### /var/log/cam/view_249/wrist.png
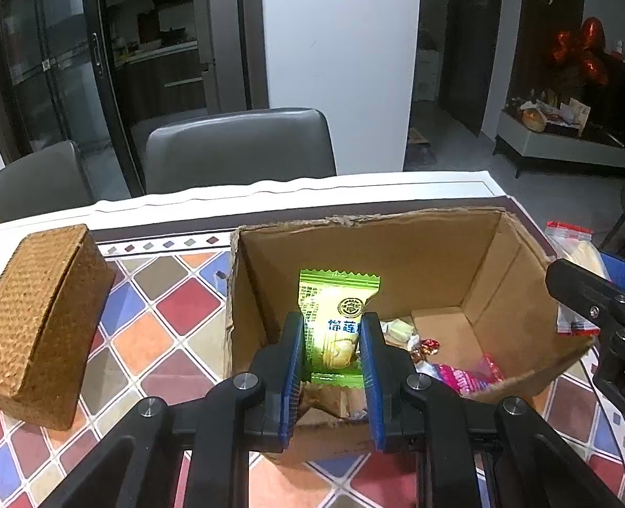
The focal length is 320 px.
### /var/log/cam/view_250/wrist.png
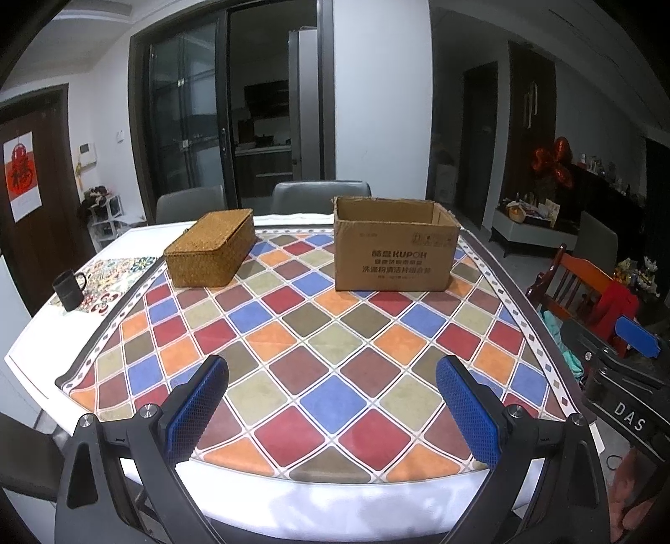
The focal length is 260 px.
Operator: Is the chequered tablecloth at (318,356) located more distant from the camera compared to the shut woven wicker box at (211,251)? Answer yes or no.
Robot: no
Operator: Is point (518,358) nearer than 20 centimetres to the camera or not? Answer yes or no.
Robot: no
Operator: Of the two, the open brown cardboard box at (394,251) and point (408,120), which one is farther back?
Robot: point (408,120)
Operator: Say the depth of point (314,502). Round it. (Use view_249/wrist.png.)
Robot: 21 centimetres
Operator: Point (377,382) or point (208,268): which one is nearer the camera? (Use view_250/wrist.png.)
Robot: point (377,382)
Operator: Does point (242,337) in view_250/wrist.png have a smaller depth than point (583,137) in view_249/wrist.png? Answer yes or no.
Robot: yes
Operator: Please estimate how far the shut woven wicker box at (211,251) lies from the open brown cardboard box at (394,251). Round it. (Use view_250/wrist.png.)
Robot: 36 centimetres
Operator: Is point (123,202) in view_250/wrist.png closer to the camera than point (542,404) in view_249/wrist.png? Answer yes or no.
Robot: no
